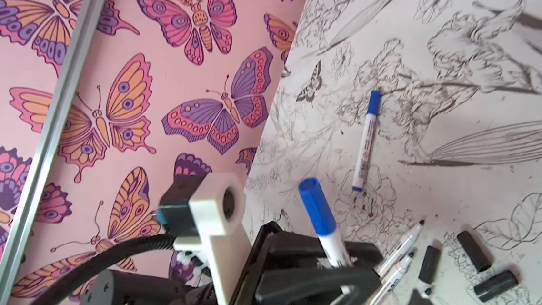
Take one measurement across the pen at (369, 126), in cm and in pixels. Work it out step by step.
Physical size ~ 13.6 cm
Endpoints: (356, 191), (377, 90)
Apparent size = sqrt((377 - 356)**2 + (191 - 90)**2) = 103 px
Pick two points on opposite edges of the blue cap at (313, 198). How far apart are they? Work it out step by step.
Physical size ~ 3.5 cm
Endpoints: (305, 179), (329, 234)
Apparent size = sqrt((329 - 305)**2 + (234 - 179)**2) = 60 px
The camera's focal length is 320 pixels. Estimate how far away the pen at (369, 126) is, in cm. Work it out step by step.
Depth = focal length * physical size / apparent size = 320 * 13.6 / 103 = 42.3 cm
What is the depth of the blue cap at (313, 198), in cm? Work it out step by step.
Depth = focal length * physical size / apparent size = 320 * 3.5 / 60 = 18.7 cm
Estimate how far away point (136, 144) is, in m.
0.69
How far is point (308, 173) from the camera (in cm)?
56.0
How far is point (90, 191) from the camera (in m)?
0.67
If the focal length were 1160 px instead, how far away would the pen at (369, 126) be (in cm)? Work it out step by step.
Depth = focal length * physical size / apparent size = 1160 * 13.6 / 103 = 153.2 cm
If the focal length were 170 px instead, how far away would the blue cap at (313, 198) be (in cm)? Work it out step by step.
Depth = focal length * physical size / apparent size = 170 * 3.5 / 60 = 9.9 cm
